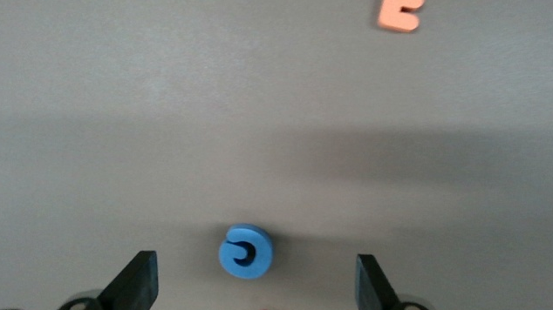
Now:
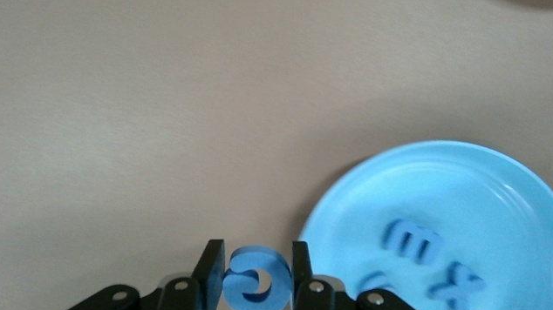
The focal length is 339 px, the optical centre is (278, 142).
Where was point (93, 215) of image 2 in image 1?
[506, 214]
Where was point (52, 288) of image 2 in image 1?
[420, 281]
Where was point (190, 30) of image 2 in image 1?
out of view
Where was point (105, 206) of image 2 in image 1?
[525, 208]
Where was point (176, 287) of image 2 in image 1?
on the gripper
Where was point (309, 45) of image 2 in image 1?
out of view
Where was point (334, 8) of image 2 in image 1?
out of view
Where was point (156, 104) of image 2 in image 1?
out of view
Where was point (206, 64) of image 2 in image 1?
out of view
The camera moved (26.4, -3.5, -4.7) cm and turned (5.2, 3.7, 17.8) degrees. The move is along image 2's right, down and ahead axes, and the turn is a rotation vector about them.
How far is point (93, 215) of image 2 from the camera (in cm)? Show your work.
Same point in image 1: (506, 214)
Lens distortion: small
Without the rotation = (506, 214) rotated by (-5.2, -3.7, -17.8) degrees = (494, 174)
Disparity in x = 494 - 93 = 401 px
Pixels from centre = 494 - 278 = 216 px
Depth = (focal length * move right - pixels from centre * move ahead) / disparity = (339 * 26.4 - 216 * (-4.7)) / 401 = (8949.6 - (-1015.2)) / 401 = 9964.8 / 401 = 24.8 cm
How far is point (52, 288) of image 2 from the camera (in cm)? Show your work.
Same point in image 1: (420, 281)
Lens distortion: small
Without the rotation = (420, 281) rotated by (-5.2, -3.7, -17.8) degrees = (440, 265)
Disparity in x = 440 - 52 = 388 px
Pixels from centre = 440 - 278 = 162 px
Depth = (focal length * move right - pixels from centre * move ahead) / disparity = (339 * 26.4 - 162 * (-4.7)) / 388 = (8949.6 - (-761.4)) / 388 = 9711 / 388 = 25.0 cm
